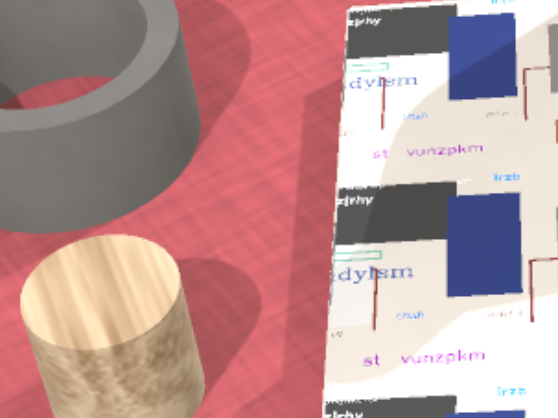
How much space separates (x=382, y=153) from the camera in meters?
0.73

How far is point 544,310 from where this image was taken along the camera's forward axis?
0.67 meters

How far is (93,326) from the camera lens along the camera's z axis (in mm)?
663

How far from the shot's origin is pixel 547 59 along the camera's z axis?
0.75m

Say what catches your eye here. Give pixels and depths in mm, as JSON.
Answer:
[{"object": "cylinder", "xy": [113, 341], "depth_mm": 657}]
